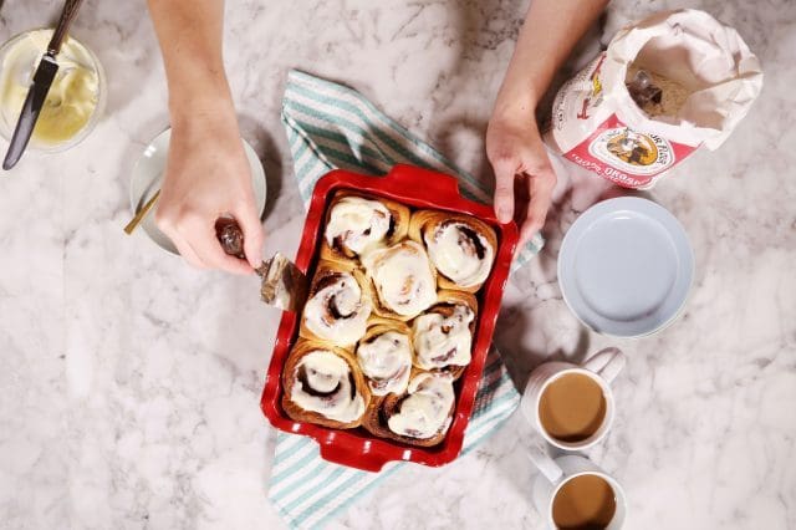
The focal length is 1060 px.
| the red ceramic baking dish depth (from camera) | 1.15 m |
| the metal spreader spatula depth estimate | 1.10 m |
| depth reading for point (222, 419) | 1.31 m |
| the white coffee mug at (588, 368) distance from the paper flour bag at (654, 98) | 0.32 m |
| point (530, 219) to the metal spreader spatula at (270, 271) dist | 0.30 m |
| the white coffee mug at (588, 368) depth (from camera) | 1.24 m |
